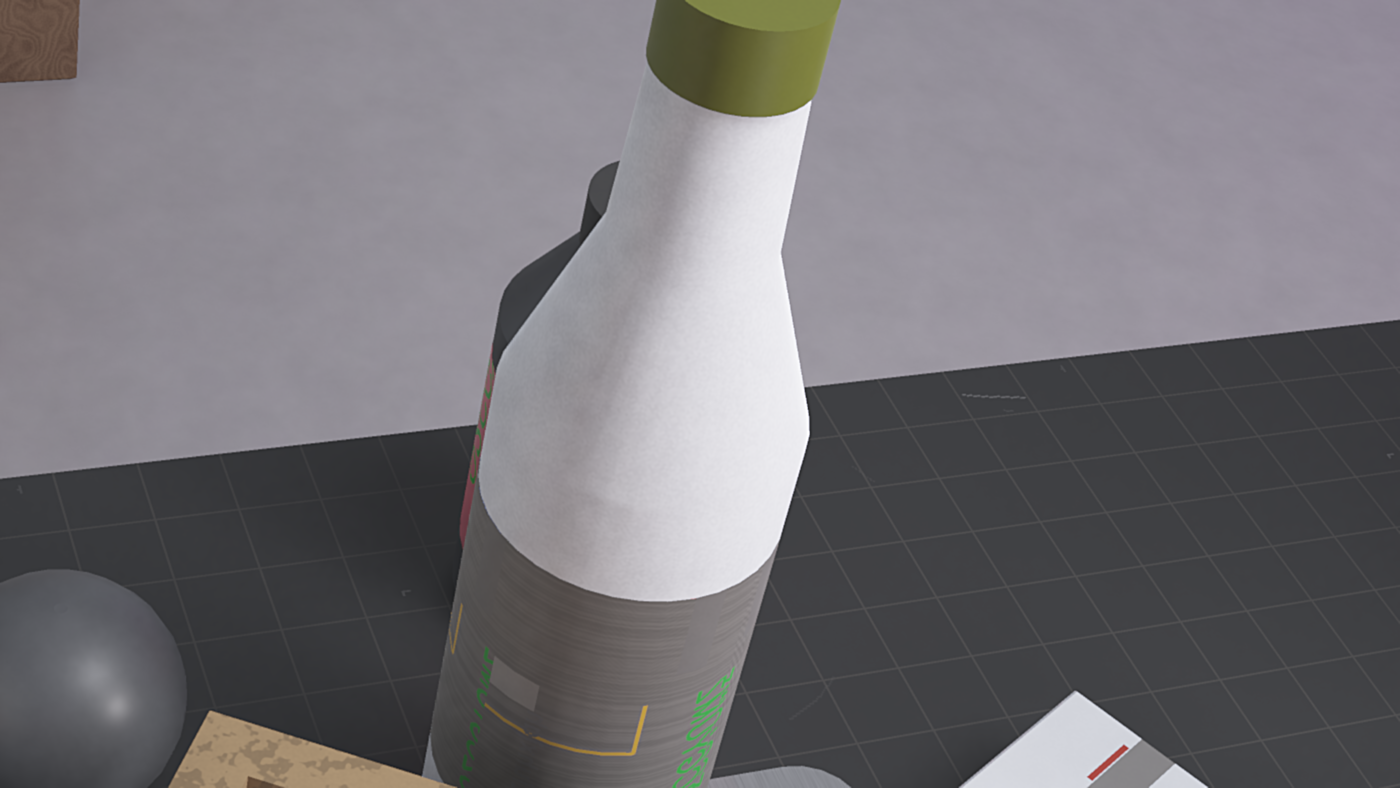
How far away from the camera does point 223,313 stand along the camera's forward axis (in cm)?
187.0

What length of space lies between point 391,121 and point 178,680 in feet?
5.174

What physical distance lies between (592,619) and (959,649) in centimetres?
19.1

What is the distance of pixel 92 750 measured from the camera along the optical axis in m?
0.526

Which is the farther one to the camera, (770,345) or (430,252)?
(430,252)

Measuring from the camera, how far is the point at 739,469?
1.527 ft

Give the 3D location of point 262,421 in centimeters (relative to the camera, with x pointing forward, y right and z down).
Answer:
(179.1, -30.4, 1.9)

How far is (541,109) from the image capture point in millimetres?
2144

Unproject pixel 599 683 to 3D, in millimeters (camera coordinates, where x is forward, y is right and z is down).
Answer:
(492, -19, 55)

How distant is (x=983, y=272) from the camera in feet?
6.849

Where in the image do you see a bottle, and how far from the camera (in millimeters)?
[643,435], 458 millimeters

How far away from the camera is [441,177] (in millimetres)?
2045

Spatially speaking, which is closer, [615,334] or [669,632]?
[615,334]

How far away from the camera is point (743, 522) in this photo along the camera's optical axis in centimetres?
47.3

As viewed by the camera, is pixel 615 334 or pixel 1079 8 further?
pixel 1079 8

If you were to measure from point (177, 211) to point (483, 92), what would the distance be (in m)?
0.313

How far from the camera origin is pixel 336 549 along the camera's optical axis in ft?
2.086

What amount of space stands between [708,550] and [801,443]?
2.7cm
